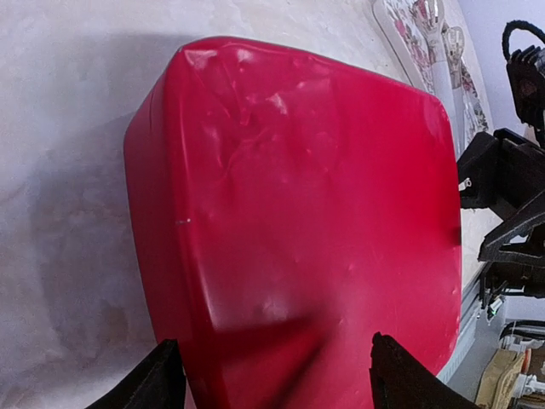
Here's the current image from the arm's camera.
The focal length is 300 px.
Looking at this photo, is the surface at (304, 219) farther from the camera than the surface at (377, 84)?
No
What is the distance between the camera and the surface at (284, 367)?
Roughly 85mm
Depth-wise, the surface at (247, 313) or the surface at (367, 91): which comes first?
The surface at (247, 313)
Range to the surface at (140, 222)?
Roughly 102mm
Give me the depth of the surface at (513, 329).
Roughly 572mm
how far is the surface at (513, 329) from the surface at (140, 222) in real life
Roughly 891mm
